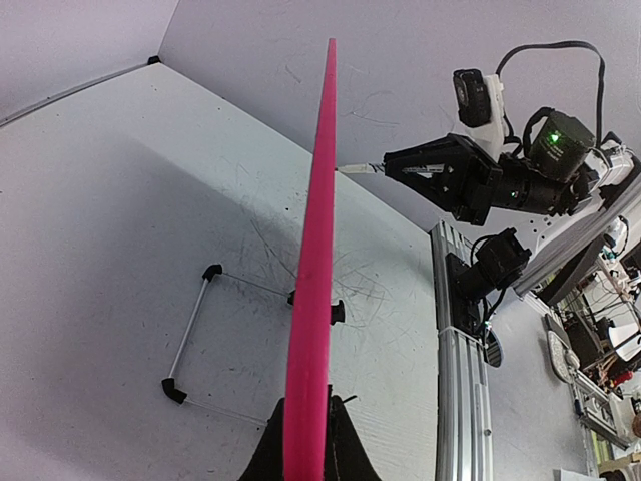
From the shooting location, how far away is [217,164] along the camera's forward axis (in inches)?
19.57

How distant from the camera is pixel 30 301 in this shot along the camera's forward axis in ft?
0.760

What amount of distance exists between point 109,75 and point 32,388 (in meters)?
0.560

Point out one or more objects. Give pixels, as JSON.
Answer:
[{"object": "wire stand", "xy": [186, 335]}]

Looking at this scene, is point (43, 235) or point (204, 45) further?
point (204, 45)

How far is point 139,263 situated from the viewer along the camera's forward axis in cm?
32.5

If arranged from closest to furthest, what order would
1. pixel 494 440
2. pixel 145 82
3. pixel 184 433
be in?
pixel 184 433
pixel 494 440
pixel 145 82

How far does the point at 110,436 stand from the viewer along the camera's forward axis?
20.6 cm

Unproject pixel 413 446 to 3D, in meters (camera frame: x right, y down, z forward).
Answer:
(0.122, 0.254, 0.344)

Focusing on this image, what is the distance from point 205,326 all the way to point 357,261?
27.3cm

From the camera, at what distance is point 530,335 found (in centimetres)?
68.8

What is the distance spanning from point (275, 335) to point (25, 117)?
458 mm

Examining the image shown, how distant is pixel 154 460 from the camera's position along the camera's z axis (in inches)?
8.35

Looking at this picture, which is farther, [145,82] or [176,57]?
[176,57]

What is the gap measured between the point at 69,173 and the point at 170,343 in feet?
0.800

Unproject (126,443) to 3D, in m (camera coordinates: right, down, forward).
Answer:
(-0.148, 0.166, 0.209)

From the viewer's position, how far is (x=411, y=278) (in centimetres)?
57.4

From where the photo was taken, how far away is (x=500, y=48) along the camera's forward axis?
1.668ft
